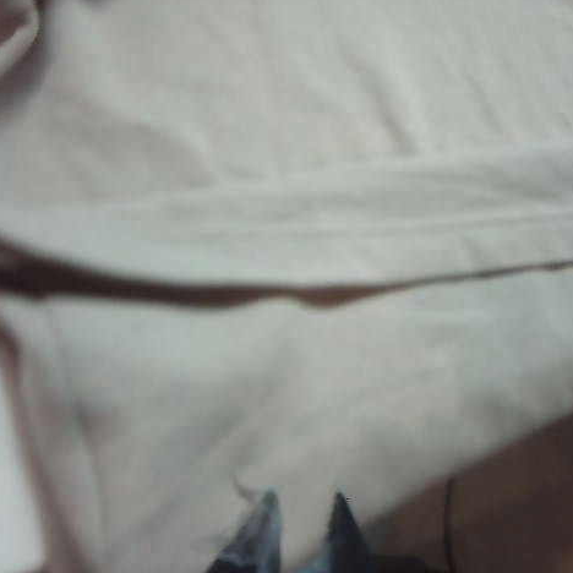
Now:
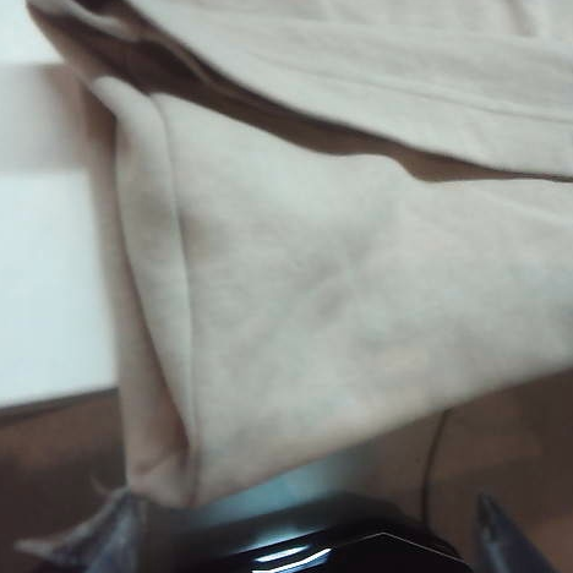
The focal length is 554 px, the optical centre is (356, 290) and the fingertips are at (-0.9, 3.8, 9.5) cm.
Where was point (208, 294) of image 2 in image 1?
[113, 475]
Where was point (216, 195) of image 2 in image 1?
[110, 381]
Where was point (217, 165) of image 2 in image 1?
[109, 353]
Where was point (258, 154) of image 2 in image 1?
[151, 331]
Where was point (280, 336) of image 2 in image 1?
[191, 494]
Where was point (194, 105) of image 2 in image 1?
[85, 299]
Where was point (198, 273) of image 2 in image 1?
[101, 458]
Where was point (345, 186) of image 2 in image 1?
[242, 337]
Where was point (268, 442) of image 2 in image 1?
out of view
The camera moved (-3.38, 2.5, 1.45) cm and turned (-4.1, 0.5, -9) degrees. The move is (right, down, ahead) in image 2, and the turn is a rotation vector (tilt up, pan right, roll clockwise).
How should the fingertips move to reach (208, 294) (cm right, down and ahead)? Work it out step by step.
In image 1: (113, 475)
Lens distortion: small
With the camera's turn undone = (113, 475) rotated by (4.1, -0.5, 9) degrees = (89, 393)
Shift in x = 89 - 208 = -119 px
Pixels from centre = 89 - 356 = -267 px
Depth = (focal length * move right - pixels from centre * move ahead) / shift = (554 * (-3.38) - (-267) * 1.45) / (-119) = (-1872.52 - (-387.15)) / (-119) = -1485.37 / (-119) = 12.5 cm
Right of the camera = (x - centre x) * depth / focal length = (208 - 356) * 12.5 / 554 = -3.3 cm
Down from the camera = (y - centre y) * depth / focal length = (294 - 290) * 12.5 / 554 = 0.1 cm
Offset = (right, down, depth) - fingertips = (-3.3, 0.1, 12.5) - (-0.9, 3.8, 9.5) = (-2.4, -3.7, 3.0) cm
If I closed now, would that point be between the fingertips? no
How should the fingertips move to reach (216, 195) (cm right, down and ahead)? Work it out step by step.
In image 1: (110, 381)
Lens distortion: small
With the camera's turn undone = (110, 381) rotated by (4.1, -0.5, 9) degrees = (98, 301)
Shift in x = 98 - 216 = -118 px
Pixels from centre = 98 - 356 = -258 px
Depth = (focal length * move right - pixels from centre * move ahead) / shift = (554 * (-3.38) - (-258) * 1.45) / (-118) = (-1872.52 - (-374.1)) / (-118) = -1498.42 / (-118) = 12.7 cm
Right of the camera = (x - centre x) * depth / focal length = (216 - 356) * 12.7 / 554 = -3.2 cm
Down from the camera = (y - centre y) * depth / focal length = (195 - 290) * 12.7 / 554 = -2.2 cm
Offset = (right, down, depth) - fingertips = (-3.2, -2.2, 12.7) - (-0.9, 3.8, 9.5) = (-2.3, -6.0, 3.2) cm
If I closed now, would that point be between the fingertips? no
